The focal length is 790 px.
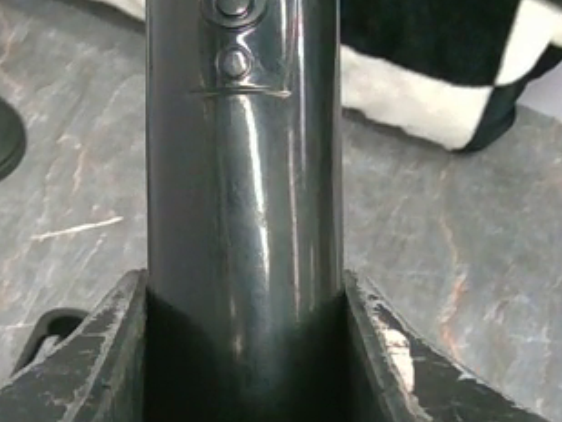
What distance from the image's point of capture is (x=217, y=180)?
0.118m

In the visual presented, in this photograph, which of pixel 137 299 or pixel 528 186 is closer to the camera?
pixel 137 299

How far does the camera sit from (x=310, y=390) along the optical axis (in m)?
0.118

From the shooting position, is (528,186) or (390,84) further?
(528,186)

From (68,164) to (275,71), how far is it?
1.796ft

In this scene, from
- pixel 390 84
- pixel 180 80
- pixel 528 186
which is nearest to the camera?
pixel 180 80

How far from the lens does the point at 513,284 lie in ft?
2.059

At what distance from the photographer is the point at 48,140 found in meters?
0.651

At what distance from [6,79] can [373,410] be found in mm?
663

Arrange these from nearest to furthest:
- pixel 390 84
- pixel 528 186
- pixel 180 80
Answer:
pixel 180 80
pixel 390 84
pixel 528 186

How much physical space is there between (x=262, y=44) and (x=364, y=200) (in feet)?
1.797

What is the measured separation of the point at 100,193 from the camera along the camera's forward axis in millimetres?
624

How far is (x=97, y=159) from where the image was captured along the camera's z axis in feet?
2.124

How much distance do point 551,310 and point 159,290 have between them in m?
0.549

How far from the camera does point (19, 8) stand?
30.00 inches

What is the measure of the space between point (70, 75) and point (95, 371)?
65.4 cm

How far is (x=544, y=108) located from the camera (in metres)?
0.786

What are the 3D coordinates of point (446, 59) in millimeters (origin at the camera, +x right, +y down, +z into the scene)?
(129, -119, 616)

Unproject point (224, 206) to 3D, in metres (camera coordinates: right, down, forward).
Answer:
(-0.009, -0.001, 0.117)

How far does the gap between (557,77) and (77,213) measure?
0.480 m

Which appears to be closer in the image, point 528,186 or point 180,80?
point 180,80

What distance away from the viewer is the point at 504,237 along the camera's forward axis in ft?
2.164

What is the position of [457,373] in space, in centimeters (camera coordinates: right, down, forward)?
(2.1, 2.0, 9.7)
